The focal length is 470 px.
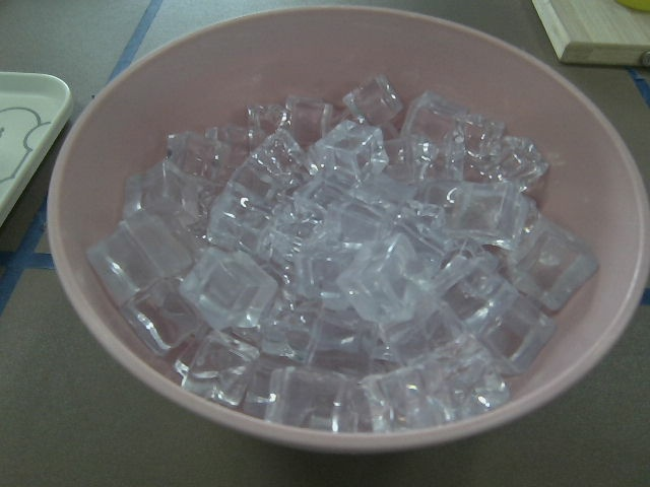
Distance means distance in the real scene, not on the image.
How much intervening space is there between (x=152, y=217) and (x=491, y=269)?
0.126 metres

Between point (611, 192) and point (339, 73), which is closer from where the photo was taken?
point (611, 192)

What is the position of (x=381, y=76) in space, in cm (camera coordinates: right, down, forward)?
(2.8, -8.6, 23.8)

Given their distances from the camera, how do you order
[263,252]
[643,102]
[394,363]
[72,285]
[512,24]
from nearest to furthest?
[72,285] < [394,363] < [263,252] < [643,102] < [512,24]

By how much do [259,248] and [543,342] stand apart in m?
0.109

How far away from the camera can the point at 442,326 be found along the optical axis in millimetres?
163

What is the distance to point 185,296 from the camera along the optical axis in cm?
16.2

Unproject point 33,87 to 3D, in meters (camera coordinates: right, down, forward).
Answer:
(-0.205, -0.111, 0.329)

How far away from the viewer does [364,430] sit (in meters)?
0.135

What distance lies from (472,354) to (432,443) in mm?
43

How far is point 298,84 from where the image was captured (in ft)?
0.788

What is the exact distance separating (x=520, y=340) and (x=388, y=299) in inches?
1.85

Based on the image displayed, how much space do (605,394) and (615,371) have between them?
0.045ft

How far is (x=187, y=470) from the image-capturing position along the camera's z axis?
19.1 centimetres

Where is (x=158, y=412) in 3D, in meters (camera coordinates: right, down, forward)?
(-0.072, 0.072, 0.205)

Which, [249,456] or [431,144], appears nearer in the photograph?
[249,456]

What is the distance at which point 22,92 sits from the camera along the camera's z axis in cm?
33.1

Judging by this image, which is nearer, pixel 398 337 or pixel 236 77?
pixel 398 337

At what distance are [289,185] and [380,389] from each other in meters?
0.107

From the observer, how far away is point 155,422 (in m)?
0.202

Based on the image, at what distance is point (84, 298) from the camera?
0.130 meters

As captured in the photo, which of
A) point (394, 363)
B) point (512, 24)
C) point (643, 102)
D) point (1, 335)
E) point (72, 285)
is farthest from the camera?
point (512, 24)

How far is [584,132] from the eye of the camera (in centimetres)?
18.8
